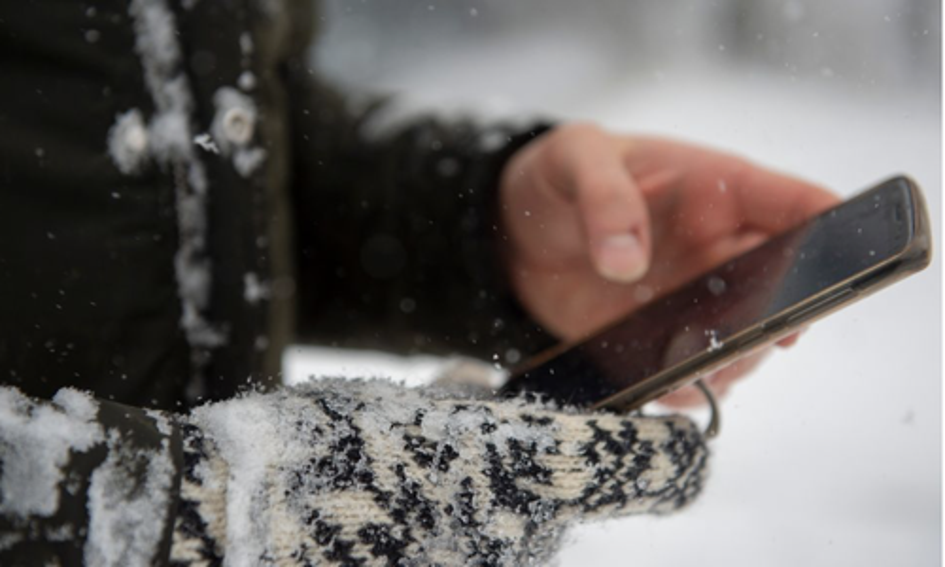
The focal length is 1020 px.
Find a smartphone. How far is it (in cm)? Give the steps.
Pixel: (739, 305)
Endpoints: (501, 392), (925, 214)
Size in the image = sqrt((925 - 501)^2 + (392 - 214)^2) = 460 px
Actual size: about 12.5 cm
Depth = focal length * actual size / size in the image = 1020 * 12.5 / 460 = 27.7 cm
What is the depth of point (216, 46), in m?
0.307
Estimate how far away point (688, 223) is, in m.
0.366
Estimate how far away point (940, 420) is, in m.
0.380
